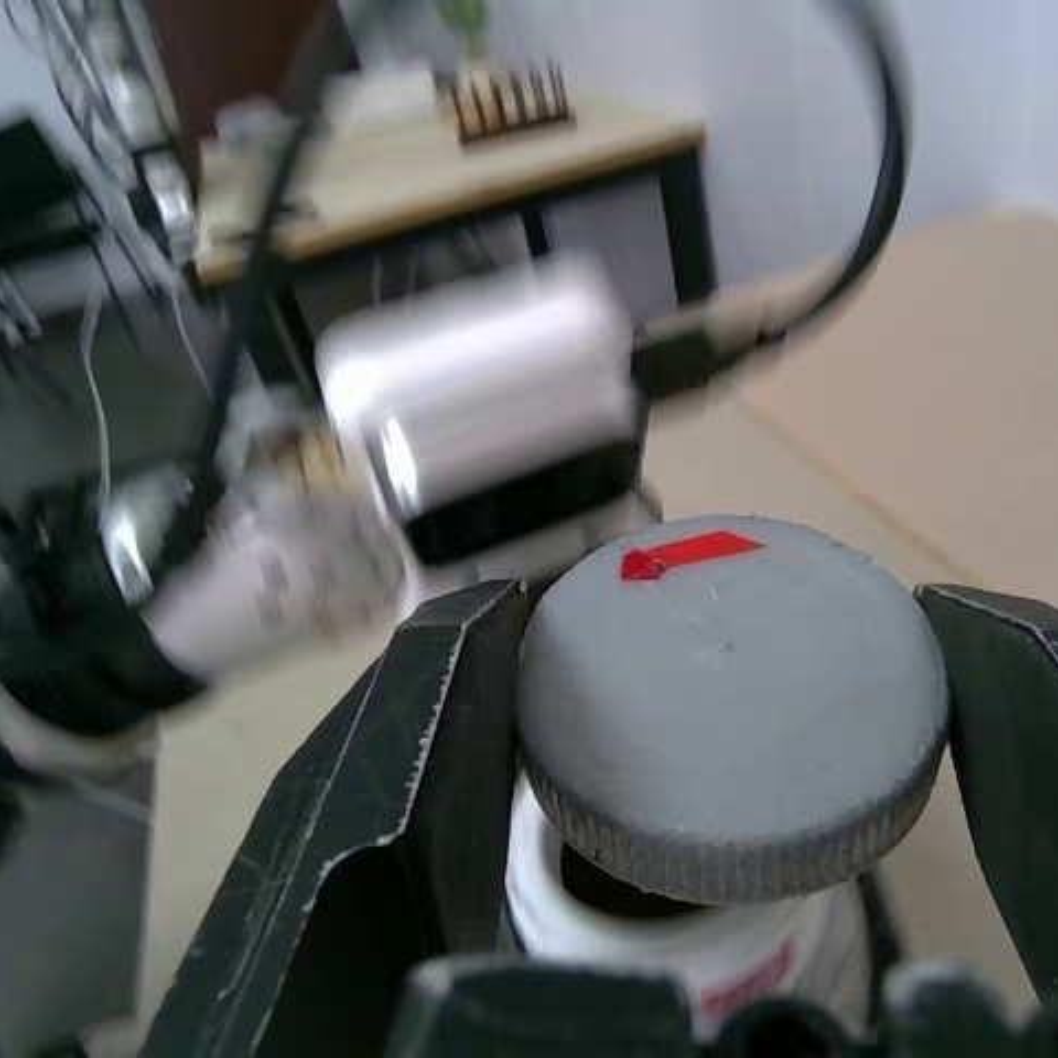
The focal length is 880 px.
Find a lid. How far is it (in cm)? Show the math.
Location: (728, 699)
Opposite edges: (519, 710), (946, 710)
Apparent size = 946 - 519 = 427 px
Real size ~ 4.2 cm
Depth = focal length * real size / apparent size = 880 * 4.2 / 427 = 8.7 cm
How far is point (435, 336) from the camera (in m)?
0.134
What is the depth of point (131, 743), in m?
0.270
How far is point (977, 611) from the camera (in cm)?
8.8
